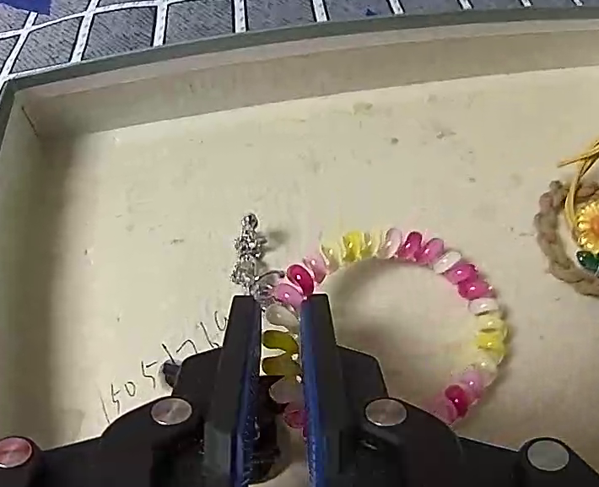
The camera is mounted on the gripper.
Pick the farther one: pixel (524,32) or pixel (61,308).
I think pixel (524,32).
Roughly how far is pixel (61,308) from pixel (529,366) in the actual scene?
Close to 144 mm.
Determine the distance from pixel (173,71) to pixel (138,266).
They're about 71 mm apart.
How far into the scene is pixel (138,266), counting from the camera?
It's roughly 160 mm from the lens.
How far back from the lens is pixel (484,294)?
Estimated at 150 mm.
